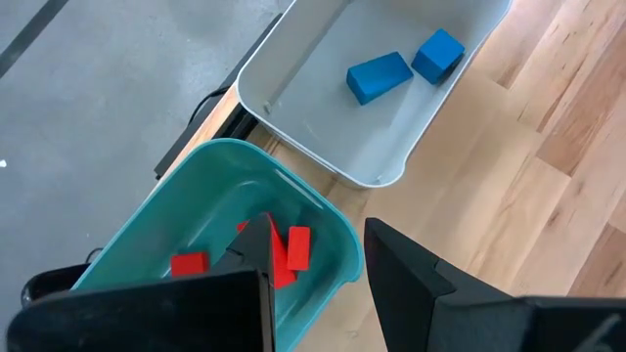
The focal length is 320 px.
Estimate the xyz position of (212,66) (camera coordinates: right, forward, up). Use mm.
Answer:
(-395, 1218, 432)

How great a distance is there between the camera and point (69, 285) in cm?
28.7

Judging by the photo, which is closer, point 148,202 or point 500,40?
point 148,202

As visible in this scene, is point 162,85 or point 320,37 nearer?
point 320,37

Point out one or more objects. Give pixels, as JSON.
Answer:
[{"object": "green bin", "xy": [338, 230]}]

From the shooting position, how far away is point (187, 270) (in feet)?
0.89

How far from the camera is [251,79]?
0.25 m

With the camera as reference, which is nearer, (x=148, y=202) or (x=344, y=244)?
(x=148, y=202)

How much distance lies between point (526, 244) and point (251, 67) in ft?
0.92

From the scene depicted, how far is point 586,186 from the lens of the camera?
11.30 inches

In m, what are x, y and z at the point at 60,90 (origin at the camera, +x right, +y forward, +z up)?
(-1.002, 1.231, 0.347)

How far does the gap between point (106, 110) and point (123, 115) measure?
0.08 meters

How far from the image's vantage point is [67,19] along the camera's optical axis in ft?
4.19

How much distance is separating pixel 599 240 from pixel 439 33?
232mm

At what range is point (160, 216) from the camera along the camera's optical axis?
0.24 m

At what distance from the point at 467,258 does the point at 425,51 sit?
0.616 feet

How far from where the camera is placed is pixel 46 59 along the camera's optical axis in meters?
1.25

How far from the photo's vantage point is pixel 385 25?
12.38 inches
